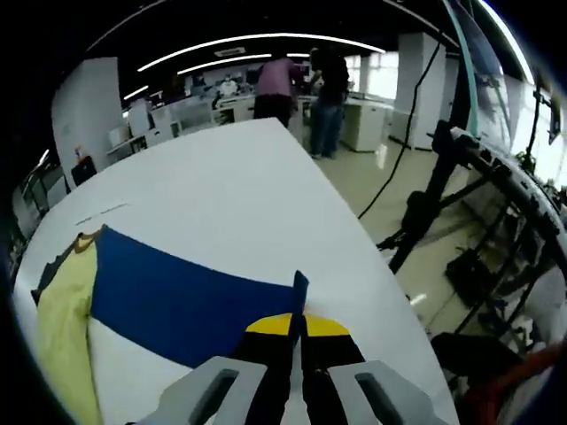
* **camera depth of the blue sleeve at (x=177, y=292) (cm):** 16.6
* **viewer distance to pixel (x=398, y=184) (cm):** 182.6
* **pixel (x=207, y=324) distance to camera (cm):** 14.2
* **pixel (x=167, y=130) depth from viewpoint (cm):** 163.2
* **depth to pixel (x=188, y=350) (cm):** 11.8
* **measured depth of pixel (x=251, y=86) (cm):** 428.2
